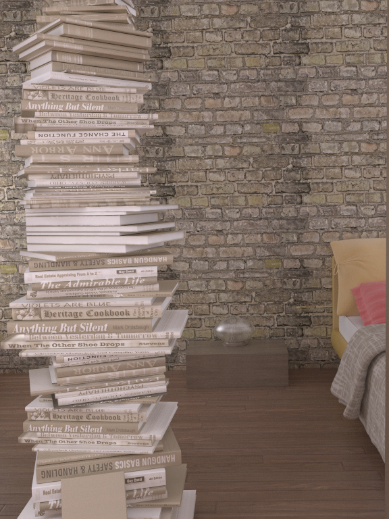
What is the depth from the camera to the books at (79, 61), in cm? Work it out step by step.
Opposite edges: (30, 61), (143, 63)
Actual size across the line of sight ≈ 43.0 cm
Apparent size = √((143 − 30)² + (63 − 61)²) = 113 px
Focal length ≈ 600 px
Depth = focal length × actual size ÷ apparent size = 600 × 43.0 ÷ 113 = 228.3 cm
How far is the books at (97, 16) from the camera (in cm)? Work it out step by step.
Opposite edges: (64, 15), (130, 16)
Actual size across the line of sight ≈ 24.8 cm
Apparent size = √((130 − 64)² + (16 − 15)²) = 66 px
Depth = focal length × actual size ÷ apparent size = 600 × 24.8 ÷ 66 = 225.5 cm
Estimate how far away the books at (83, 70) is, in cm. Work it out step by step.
Opposite edges: (30, 71), (149, 75)
Actual size across the line of sight ≈ 45.3 cm
Apparent size = √((149 − 30)² + (75 − 71)²) = 119 px
Depth = focal length × actual size ÷ apparent size = 600 × 45.3 ÷ 119 = 228.4 cm
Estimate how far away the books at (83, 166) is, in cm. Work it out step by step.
Opposite edges: (29, 165), (138, 165)
Actual size across the line of sight ≈ 41.6 cm
Apparent size = 138 − 29 = 109 px
Depth = focal length × actual size ÷ apparent size = 600 × 41.6 ÷ 109 = 229.0 cm
